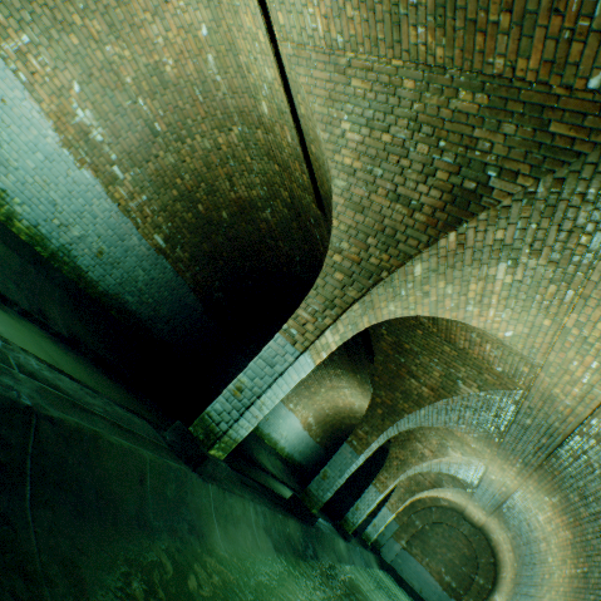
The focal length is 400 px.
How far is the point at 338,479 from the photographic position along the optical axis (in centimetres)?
855

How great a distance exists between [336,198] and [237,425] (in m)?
3.12

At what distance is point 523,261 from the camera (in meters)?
4.66

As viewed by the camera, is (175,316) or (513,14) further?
(175,316)

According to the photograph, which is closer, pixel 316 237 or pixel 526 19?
pixel 526 19

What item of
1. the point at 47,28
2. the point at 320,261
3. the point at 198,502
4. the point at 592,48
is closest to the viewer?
the point at 592,48

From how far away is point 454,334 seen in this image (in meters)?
7.37

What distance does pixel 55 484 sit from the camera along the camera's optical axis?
2299 mm

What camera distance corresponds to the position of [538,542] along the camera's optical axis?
35.9 ft

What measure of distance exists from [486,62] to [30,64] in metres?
5.89

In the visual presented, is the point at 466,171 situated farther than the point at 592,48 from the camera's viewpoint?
Yes

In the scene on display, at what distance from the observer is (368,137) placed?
4919 millimetres

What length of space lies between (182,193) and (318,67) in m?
4.10

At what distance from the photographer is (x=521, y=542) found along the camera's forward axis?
42.1 ft

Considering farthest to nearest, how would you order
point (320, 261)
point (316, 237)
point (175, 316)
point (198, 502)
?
point (175, 316) → point (320, 261) → point (316, 237) → point (198, 502)

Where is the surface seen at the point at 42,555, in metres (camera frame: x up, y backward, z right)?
(-1.31, -1.89, -1.33)

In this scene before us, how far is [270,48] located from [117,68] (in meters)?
2.66

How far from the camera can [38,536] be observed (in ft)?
6.43

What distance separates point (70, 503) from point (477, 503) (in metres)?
16.6

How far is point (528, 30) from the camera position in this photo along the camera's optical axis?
3.29 meters

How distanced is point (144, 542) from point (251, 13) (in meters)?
5.74

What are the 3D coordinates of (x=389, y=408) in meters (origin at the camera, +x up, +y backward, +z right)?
(-2.45, -8.95, 1.97)

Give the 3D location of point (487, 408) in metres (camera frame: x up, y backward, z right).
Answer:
(-2.23, -8.26, 3.79)
